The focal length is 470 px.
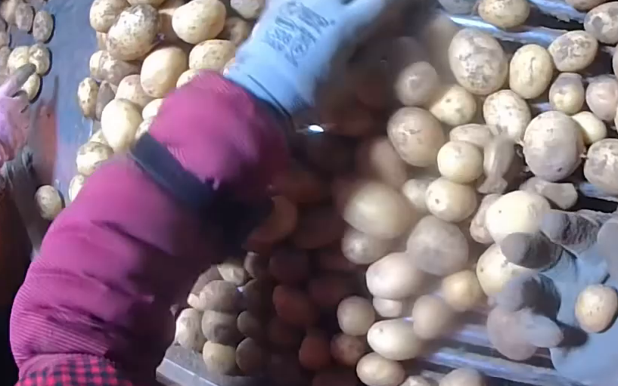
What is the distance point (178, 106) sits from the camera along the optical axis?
0.949ft

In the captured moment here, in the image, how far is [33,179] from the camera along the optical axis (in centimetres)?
63.3

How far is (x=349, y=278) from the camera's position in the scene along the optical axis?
0.417 metres

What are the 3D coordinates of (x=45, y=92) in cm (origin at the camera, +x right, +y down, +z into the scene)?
(-41.6, -13.1, 62.2)

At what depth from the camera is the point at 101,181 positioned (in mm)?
274

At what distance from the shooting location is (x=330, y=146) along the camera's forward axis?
1.276ft

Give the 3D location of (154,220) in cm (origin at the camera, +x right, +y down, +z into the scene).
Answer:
(-9.3, 1.8, 26.8)

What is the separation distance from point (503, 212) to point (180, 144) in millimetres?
228

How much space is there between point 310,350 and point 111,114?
11.34 inches

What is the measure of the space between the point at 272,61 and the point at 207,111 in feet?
0.199

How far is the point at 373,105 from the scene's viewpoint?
14.85 inches

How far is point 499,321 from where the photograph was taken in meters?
0.344

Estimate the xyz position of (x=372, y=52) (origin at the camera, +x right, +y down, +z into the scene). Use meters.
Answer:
(0.048, -0.110, 0.353)

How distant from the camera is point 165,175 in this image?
282mm

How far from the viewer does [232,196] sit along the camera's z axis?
0.308 m
